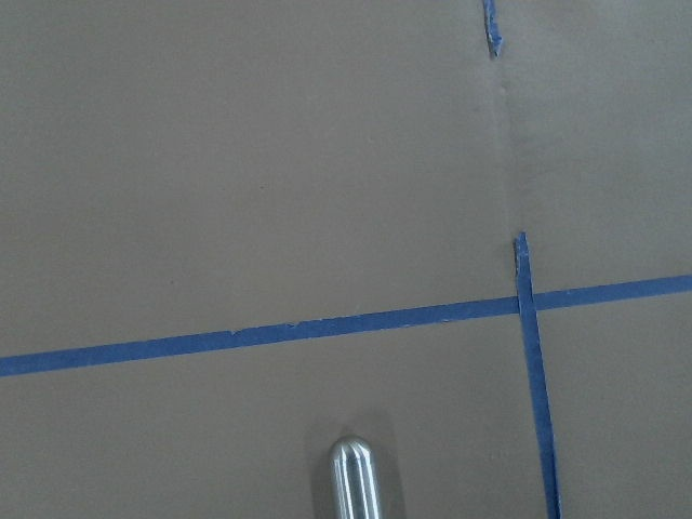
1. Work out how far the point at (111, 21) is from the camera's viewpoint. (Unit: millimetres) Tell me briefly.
About 282 millimeters.
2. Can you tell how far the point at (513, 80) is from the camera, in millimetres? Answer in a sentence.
I'd estimate 302 millimeters.
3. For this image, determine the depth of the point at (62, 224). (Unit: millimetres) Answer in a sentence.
It's 271 millimeters away.
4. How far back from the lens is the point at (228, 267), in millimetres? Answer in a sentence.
That's 277 millimeters.
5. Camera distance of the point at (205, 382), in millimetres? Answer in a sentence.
That's 271 millimeters.
